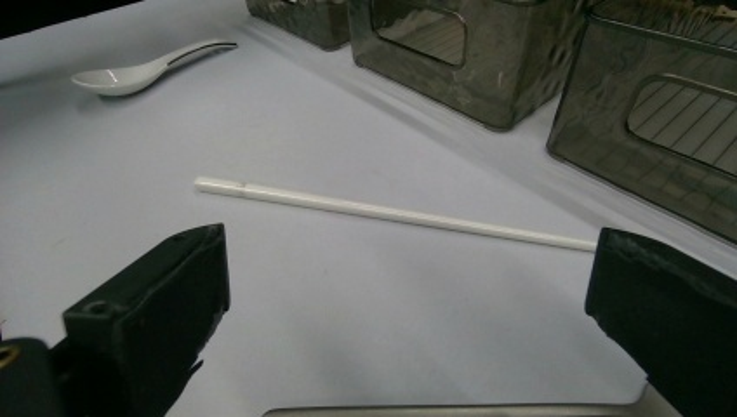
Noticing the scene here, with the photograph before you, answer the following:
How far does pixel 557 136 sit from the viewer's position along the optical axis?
20.5 cm

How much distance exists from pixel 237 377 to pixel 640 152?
0.658 feet

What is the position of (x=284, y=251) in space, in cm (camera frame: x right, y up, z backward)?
(-4.1, -2.1, -18.5)

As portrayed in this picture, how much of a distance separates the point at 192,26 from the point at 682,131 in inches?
17.36

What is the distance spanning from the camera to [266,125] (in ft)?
0.857

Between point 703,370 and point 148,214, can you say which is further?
point 148,214

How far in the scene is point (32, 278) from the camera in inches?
7.36

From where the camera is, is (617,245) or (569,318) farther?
(569,318)

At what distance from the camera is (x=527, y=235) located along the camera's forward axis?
0.580 feet

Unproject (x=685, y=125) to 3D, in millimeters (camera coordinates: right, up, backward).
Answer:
(187, 49, -220)

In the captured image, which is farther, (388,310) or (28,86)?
(28,86)

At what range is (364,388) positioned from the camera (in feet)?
0.451

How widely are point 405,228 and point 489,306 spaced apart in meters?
0.054

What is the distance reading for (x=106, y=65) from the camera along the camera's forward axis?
0.356 metres

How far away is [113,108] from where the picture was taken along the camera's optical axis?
299mm

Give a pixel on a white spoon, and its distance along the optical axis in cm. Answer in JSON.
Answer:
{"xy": [143, 73], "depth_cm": 32.1}

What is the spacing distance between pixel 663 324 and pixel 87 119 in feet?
1.189

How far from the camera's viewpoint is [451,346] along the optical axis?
0.145 metres
